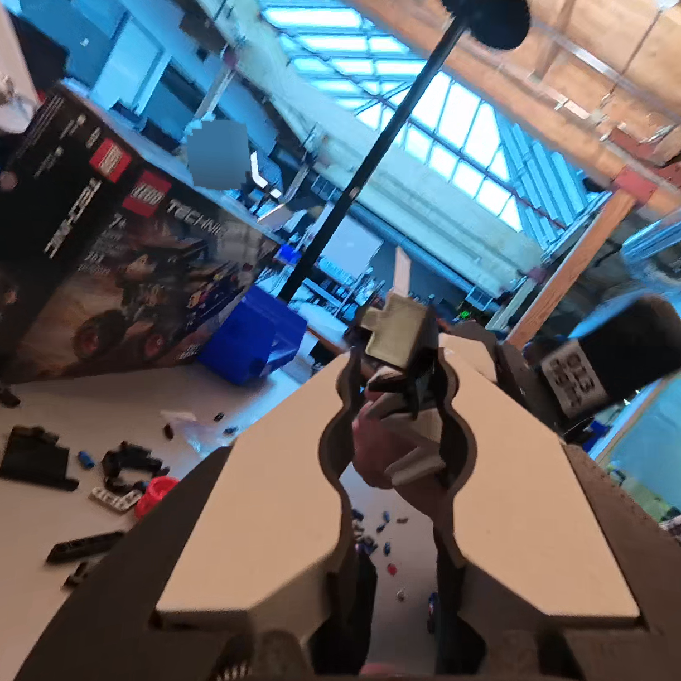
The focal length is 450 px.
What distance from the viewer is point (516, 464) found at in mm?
81

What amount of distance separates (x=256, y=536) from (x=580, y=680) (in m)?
0.051

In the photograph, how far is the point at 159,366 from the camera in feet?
1.718

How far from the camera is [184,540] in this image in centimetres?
7.3

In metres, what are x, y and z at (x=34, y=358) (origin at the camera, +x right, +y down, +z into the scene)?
(-0.217, 0.021, 0.359)

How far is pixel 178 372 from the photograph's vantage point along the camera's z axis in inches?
21.70

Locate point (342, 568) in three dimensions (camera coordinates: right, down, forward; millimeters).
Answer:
(1, 37, 68)

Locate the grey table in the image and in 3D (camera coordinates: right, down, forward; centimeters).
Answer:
(55, 411), at (-20.4, 5.9, 35.6)

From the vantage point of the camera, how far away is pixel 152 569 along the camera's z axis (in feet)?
0.226

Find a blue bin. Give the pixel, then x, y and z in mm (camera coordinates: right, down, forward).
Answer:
(258, 341), at (-99, 13, 597)

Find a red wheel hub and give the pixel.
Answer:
(157, 492)

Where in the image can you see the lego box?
[78, 266]

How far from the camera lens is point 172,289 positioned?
0.442m

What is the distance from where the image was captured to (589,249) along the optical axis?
151.97 inches

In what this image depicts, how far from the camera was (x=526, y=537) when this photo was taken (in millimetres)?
66
